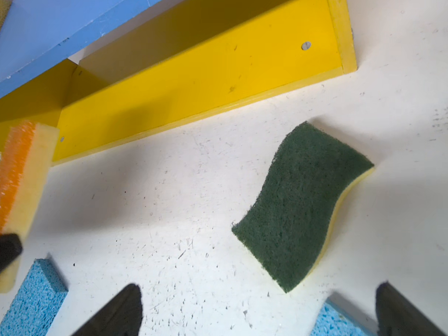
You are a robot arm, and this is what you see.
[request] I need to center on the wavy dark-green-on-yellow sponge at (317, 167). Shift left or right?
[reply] right
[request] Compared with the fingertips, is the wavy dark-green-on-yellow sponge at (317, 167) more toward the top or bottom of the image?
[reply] top
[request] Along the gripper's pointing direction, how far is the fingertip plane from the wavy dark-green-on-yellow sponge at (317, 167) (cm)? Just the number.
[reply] 11
